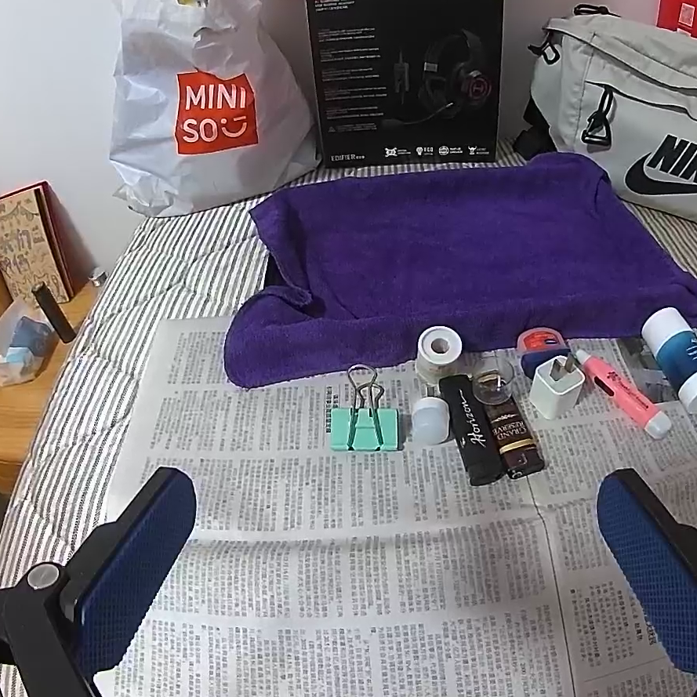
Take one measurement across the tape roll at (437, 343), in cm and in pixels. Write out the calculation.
Real span ≈ 3.7 cm
Edge pixels: (435, 382), (442, 326)
Span in the image = √((442 − 435)² + (382 − 326)²) = 56 px
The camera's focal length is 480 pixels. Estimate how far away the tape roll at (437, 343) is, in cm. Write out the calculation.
Depth = focal length × real span / span in the image = 480 × 3.7 / 56 = 31.7 cm
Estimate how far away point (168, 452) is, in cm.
29.2
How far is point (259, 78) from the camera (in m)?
0.396
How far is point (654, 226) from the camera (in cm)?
45.4
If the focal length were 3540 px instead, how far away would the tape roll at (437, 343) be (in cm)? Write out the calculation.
Depth = focal length × real span / span in the image = 3540 × 3.7 / 56 = 233.9 cm
